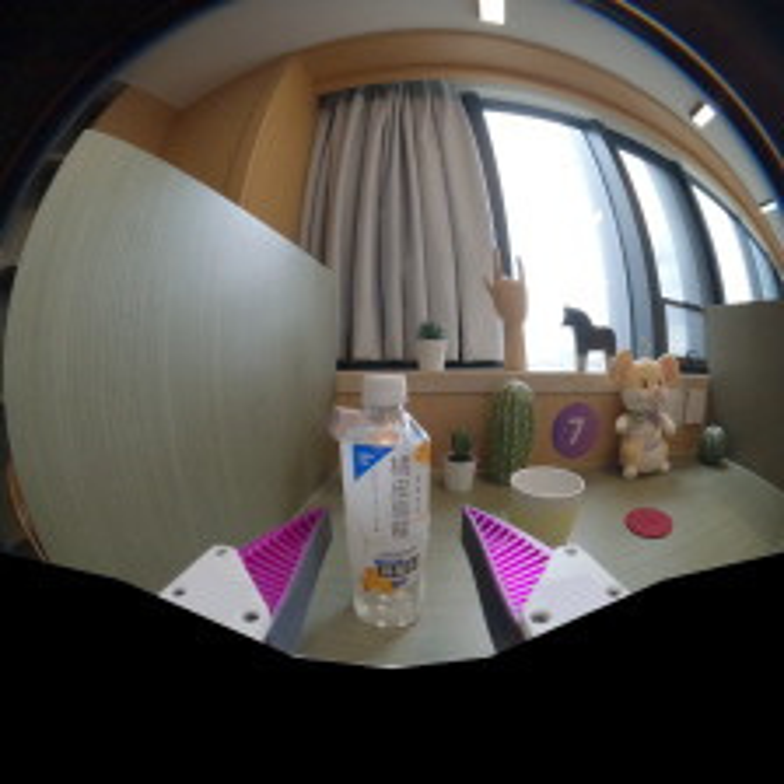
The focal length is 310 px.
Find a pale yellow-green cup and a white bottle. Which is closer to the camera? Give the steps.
Pale yellow-green cup: pixel (544, 498), depth: about 27.9 cm
White bottle: pixel (386, 456), depth: about 18.4 cm
Depths: 18.4 < 27.9
Closer: white bottle
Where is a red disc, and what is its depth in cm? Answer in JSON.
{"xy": [638, 519], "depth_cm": 30.3}
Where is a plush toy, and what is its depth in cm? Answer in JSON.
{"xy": [642, 386], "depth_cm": 44.1}
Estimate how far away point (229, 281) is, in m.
0.265
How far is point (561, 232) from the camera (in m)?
1.062
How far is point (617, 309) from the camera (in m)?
1.086
